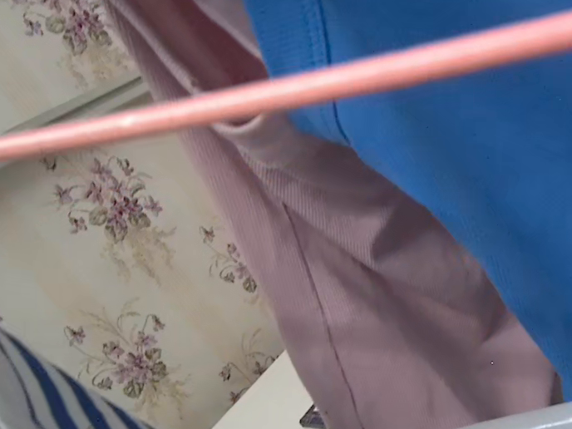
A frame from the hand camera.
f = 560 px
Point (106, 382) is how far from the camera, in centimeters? About 81.6 cm from the camera.
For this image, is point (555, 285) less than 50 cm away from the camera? yes
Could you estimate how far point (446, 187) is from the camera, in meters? It's about 0.211 m away.
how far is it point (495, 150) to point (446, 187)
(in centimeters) Looks like 3.3 cm.
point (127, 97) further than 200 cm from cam no
